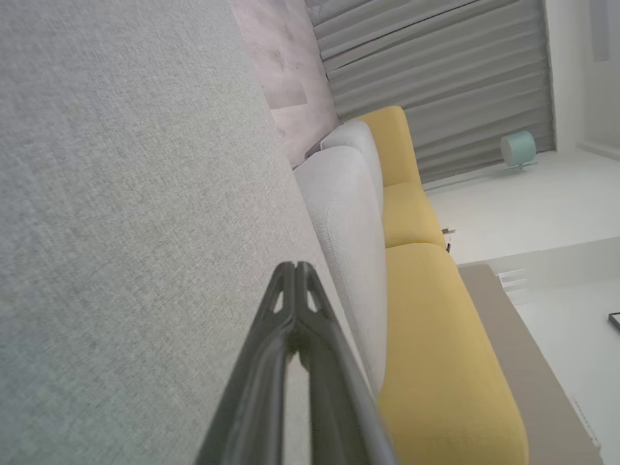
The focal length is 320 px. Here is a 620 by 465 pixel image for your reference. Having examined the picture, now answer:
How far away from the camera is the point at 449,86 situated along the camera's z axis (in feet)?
10.821

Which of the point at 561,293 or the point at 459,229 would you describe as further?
the point at 459,229

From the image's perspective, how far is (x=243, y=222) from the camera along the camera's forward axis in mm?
239

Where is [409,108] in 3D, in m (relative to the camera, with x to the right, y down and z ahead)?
(1.052, -1.317, 3.431)

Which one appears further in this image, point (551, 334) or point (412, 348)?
point (551, 334)

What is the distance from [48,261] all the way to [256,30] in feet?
5.833

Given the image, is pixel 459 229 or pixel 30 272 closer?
pixel 30 272

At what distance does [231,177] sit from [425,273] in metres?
1.341

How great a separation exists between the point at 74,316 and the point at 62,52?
0.117 meters

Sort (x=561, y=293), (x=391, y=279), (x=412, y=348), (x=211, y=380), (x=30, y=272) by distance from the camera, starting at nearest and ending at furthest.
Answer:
(x=30, y=272) → (x=211, y=380) → (x=412, y=348) → (x=391, y=279) → (x=561, y=293)

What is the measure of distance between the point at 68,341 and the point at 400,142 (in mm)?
2985

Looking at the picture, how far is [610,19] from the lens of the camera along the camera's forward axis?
255.8 centimetres

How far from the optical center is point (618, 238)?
68.31 inches

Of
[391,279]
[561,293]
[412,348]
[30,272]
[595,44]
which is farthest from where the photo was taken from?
[595,44]

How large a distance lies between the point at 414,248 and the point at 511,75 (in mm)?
2632

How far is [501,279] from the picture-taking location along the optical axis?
6.219ft

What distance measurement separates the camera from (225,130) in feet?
0.826

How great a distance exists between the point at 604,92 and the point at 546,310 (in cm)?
237.6

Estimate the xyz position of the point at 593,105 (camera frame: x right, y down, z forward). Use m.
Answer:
(2.664, -1.196, 3.024)

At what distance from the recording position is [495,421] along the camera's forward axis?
2.484 ft

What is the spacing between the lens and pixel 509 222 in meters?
2.248

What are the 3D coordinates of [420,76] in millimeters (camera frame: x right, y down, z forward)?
(1125, -1591, 3305)

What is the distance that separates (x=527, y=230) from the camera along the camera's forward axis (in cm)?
209.5
